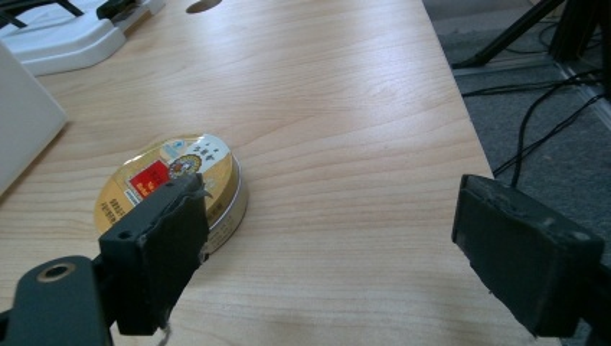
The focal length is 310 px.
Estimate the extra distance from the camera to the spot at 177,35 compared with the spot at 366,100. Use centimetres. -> 15.1
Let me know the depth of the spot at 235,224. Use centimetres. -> 14.8
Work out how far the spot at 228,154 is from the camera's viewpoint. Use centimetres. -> 15.4
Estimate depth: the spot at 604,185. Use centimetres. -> 74.7
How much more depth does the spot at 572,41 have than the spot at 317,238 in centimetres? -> 87.0
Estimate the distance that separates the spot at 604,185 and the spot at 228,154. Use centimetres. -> 96.1
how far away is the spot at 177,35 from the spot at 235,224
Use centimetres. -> 28.8
